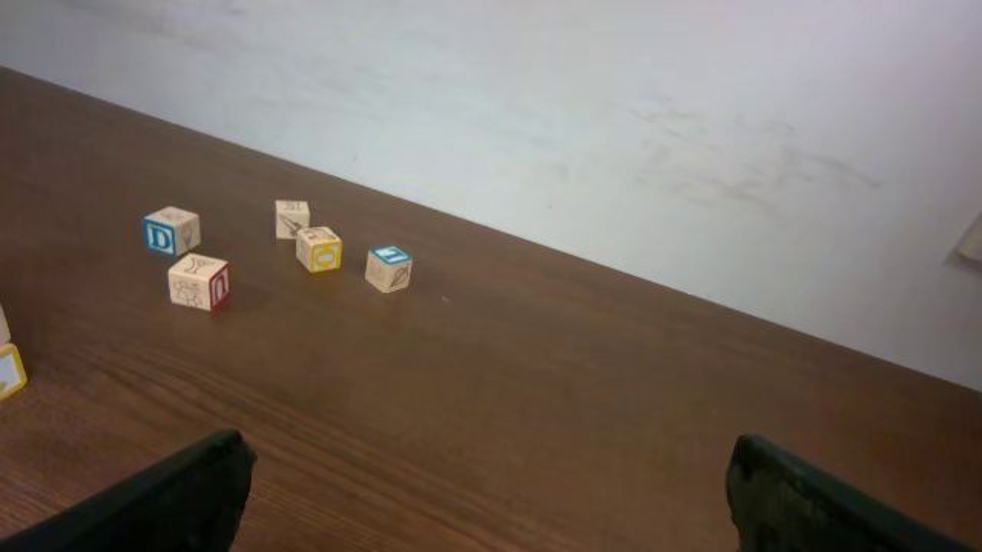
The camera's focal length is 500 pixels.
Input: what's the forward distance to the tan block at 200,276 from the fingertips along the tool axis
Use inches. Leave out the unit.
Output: 10.1
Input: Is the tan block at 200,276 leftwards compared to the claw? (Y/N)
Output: Y
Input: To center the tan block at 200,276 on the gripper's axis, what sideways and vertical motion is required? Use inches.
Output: left by 8.4, down by 3.2
